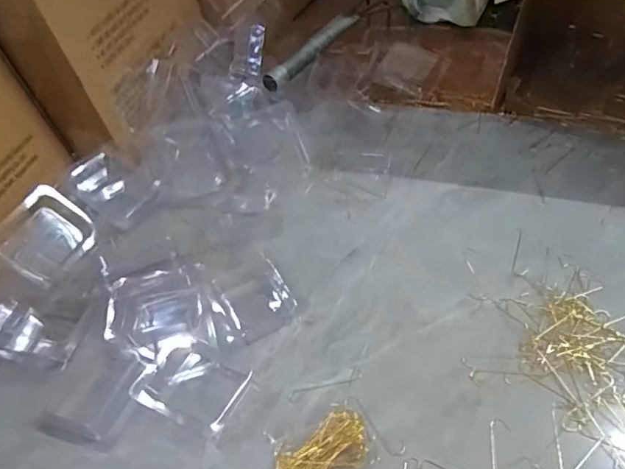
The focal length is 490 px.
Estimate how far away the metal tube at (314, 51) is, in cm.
66.8
